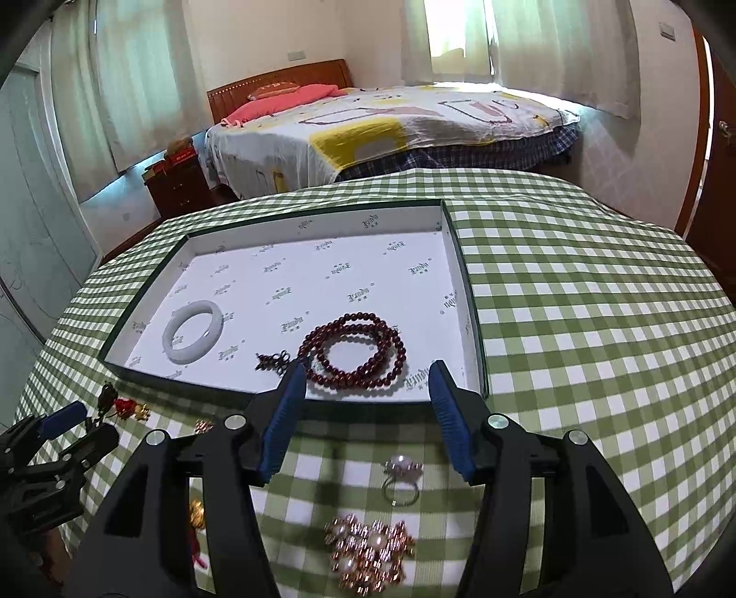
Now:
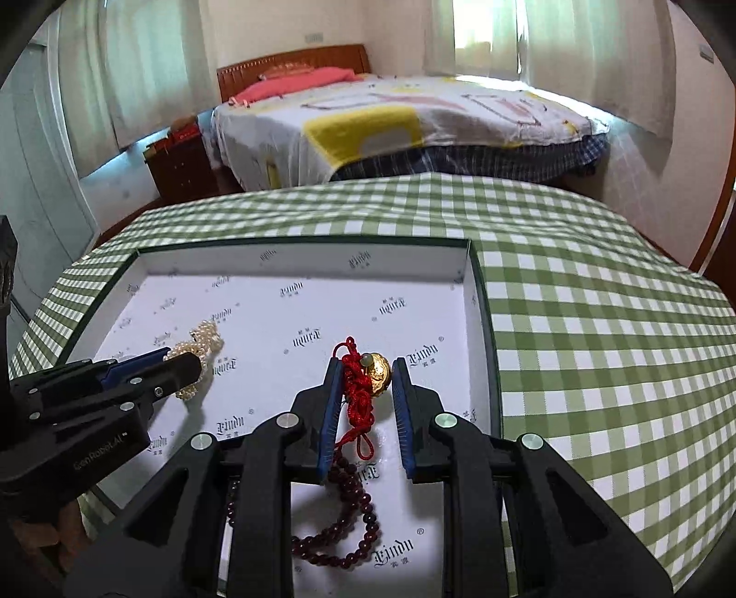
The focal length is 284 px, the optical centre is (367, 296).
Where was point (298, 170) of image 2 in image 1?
[307, 175]
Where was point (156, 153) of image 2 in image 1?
[154, 175]
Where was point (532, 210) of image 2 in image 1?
[497, 188]
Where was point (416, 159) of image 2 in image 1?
[403, 161]
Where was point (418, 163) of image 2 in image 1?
[404, 164]
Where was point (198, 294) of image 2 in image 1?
[247, 259]
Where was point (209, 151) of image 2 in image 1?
[205, 171]
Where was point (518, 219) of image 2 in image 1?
[485, 195]
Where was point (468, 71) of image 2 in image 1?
[444, 78]
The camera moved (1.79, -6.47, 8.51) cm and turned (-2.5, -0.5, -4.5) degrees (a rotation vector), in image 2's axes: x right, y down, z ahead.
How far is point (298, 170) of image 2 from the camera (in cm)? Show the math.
Same point in image 1: (307, 175)
Lens distortion: too large to triangulate
Estimated depth ~ 41.6 cm
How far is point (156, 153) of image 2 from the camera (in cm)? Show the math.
Same point in image 1: (154, 175)
Lens distortion: too large to triangulate
Estimated depth ~ 135.8 cm
